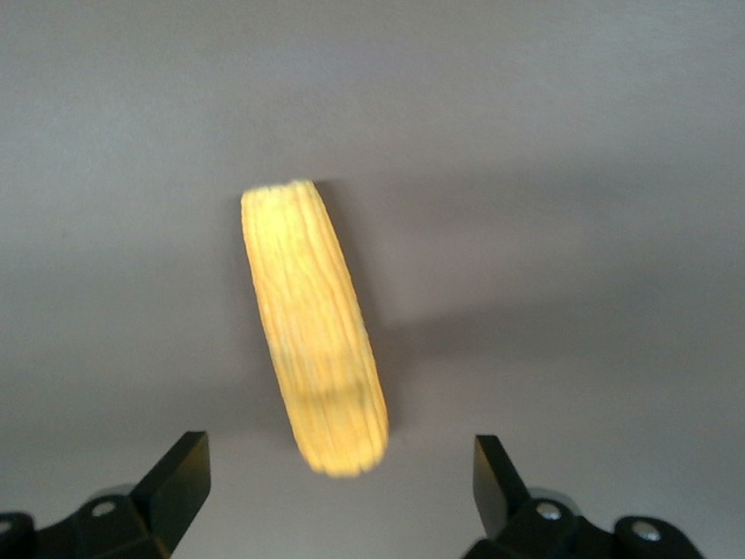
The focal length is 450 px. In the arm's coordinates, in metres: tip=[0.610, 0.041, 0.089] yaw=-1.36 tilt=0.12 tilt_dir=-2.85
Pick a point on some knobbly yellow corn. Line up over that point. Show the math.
Knobbly yellow corn: pixel (311, 317)
Going straight down, the gripper lands at: (350, 376)
Error right in the picture ≈ -0.018 m
Error up in the picture ≈ 0.030 m
Picture right, in the arm's axes = (cos(yaw), sin(yaw)) = (cos(-1.36), sin(-1.36)) = (0.209, -0.978)
Picture up, in the arm's axes = (-sin(yaw), cos(yaw)) = (0.978, 0.209)
Move = error right · picture right + error up · picture up = -0.018 · (0.209, -0.978) + 0.030 · (0.978, 0.209) = (0.026, 0.024) m
New position = tip + move = (0.610, 0.041) + (0.026, 0.024) = (0.636, 0.065) m
Distance to move = √(0.026² + 0.024²) = 0.035 m
Already lined up (within 0.02 m)? 0.035 ≥ 0.02, so no
